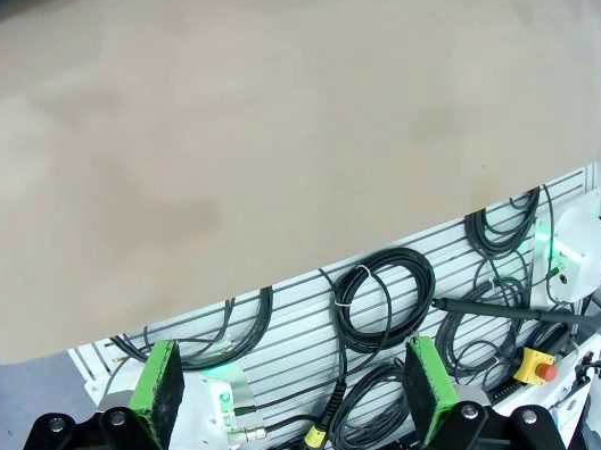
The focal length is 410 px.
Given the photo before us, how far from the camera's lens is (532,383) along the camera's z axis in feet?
2.48

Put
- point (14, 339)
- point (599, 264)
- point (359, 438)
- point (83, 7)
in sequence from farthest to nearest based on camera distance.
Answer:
point (359, 438) → point (599, 264) → point (14, 339) → point (83, 7)

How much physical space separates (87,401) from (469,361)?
1.41 m

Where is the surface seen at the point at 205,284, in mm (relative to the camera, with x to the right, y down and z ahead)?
(-93, 58, 392)

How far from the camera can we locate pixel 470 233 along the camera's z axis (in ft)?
2.15

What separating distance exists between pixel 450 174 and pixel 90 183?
368 millimetres

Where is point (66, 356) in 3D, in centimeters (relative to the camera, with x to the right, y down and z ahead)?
(-85.9, 48.3, 129.1)

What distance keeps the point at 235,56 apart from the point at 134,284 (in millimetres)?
231

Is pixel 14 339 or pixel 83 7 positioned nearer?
pixel 83 7

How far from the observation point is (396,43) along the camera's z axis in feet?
1.22

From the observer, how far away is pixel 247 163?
367 mm

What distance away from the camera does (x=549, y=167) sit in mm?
484

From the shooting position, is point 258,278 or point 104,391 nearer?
point 258,278

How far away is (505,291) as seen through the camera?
0.73 meters

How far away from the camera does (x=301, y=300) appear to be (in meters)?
0.60

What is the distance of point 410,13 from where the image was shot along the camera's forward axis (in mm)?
364

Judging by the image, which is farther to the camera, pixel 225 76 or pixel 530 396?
pixel 530 396

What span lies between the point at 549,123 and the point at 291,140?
35.1 centimetres

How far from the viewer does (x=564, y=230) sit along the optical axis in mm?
697

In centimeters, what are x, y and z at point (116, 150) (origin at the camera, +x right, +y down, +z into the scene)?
(-15.8, -6.5, 32.8)

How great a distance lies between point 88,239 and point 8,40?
199mm

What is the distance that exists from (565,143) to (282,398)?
59.3cm

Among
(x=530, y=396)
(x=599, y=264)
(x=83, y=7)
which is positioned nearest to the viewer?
(x=83, y=7)
